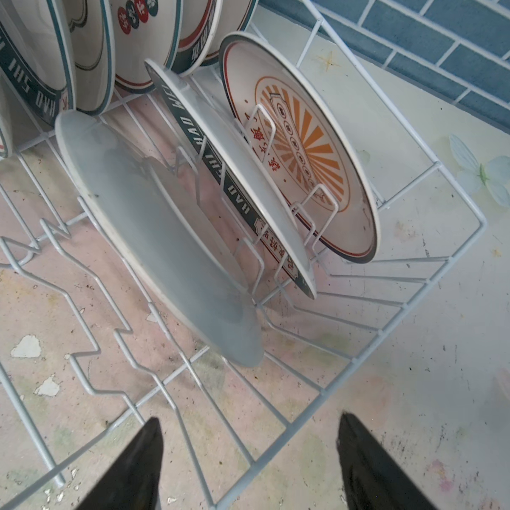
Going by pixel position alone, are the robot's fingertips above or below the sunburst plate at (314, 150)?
below
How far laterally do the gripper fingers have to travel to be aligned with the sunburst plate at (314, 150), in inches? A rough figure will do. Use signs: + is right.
2
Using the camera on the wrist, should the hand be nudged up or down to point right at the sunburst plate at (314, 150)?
up
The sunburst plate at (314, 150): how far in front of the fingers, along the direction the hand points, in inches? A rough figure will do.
5
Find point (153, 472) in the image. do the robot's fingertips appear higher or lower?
higher
